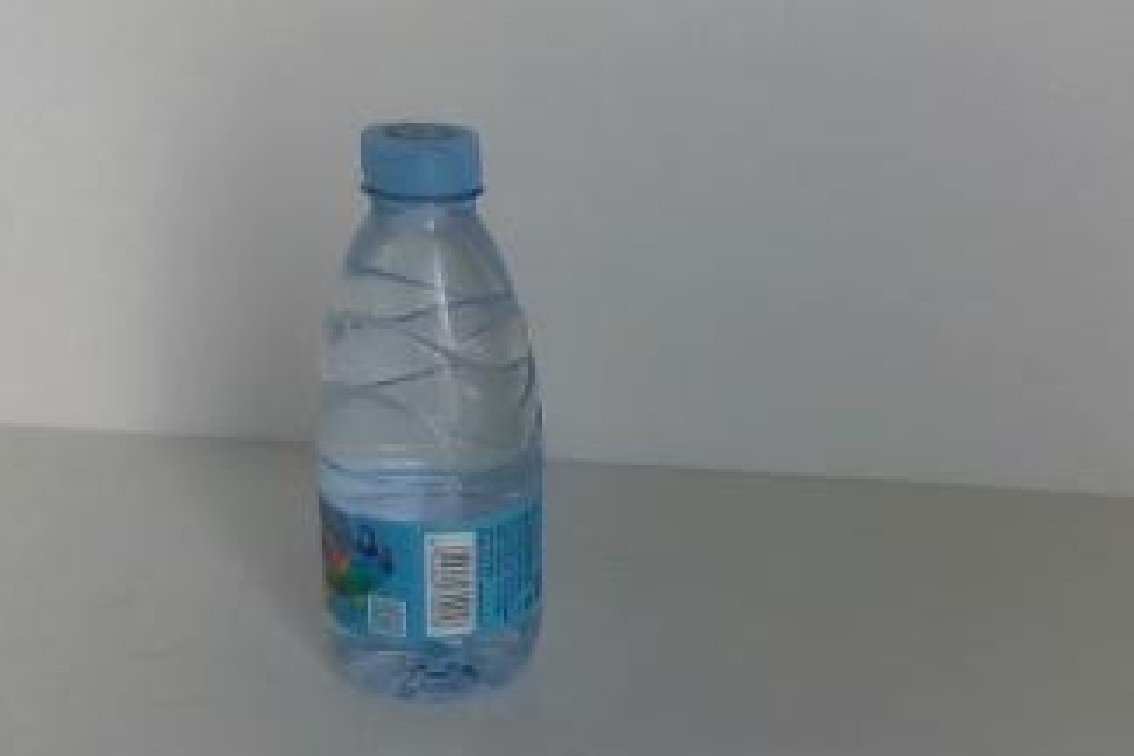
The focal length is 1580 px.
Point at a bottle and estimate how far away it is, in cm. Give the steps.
Location: (432, 421)
Edges: (430, 124), (430, 698)
Apparent span = 698 - 124 = 574 px
Real span ≈ 17.1 cm
Distance = focal length · real span / apparent span = 1580 · 17.1 / 574 = 47.1 cm
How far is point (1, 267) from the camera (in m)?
0.636
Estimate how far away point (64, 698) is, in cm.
47.1
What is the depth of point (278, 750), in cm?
45.8
